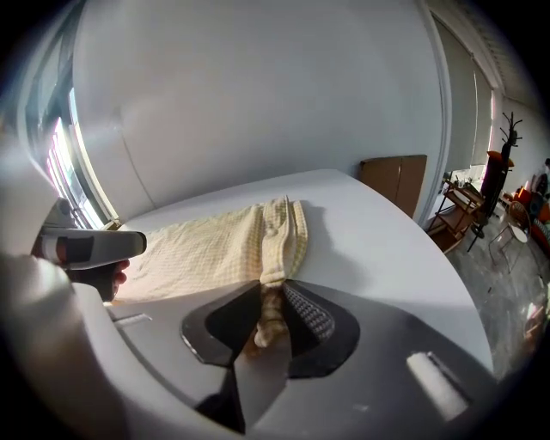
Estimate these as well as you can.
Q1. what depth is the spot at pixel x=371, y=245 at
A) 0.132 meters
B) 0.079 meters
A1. A

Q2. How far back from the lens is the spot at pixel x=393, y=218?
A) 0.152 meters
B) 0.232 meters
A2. A

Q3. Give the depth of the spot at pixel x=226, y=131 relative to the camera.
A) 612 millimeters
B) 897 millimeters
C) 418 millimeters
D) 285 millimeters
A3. C

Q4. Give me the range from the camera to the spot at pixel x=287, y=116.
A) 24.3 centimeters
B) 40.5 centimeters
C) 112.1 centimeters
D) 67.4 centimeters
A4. B

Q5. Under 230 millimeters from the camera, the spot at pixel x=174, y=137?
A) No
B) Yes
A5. A

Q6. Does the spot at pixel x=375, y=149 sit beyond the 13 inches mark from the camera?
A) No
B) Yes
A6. B

